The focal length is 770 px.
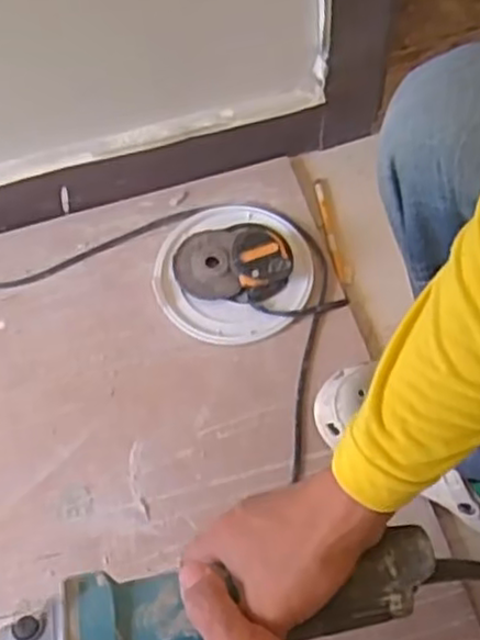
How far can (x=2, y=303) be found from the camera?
2.852 feet

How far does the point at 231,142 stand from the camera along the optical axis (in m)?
0.88

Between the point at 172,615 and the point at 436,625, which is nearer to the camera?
the point at 172,615

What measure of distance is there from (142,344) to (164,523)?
0.19m

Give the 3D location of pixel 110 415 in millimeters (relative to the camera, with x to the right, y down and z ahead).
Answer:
(-133, 99, 793)

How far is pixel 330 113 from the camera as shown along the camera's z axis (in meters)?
0.88

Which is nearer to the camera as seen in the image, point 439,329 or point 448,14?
point 439,329

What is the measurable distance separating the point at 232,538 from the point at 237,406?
0.36 m

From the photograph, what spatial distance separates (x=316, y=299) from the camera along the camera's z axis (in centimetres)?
83.3

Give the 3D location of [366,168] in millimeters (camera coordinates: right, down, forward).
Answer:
(151, -180, 933)

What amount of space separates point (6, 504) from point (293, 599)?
0.45 metres

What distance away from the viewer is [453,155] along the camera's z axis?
400 millimetres

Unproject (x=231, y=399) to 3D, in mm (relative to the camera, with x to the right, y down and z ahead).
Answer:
(-9, 82, 793)

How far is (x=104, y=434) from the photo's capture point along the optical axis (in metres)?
0.79

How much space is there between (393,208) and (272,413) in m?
0.38

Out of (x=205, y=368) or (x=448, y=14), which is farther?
(x=448, y=14)

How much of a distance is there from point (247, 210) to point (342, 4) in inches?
9.29

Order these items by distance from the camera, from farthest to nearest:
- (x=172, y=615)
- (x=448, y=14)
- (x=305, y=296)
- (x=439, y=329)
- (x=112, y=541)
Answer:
(x=448, y=14), (x=305, y=296), (x=112, y=541), (x=172, y=615), (x=439, y=329)

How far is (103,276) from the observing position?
0.88 metres

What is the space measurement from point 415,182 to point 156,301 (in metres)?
0.48

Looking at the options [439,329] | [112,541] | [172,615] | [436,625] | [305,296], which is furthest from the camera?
[305,296]

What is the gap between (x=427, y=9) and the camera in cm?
104.2

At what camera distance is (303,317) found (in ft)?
2.69
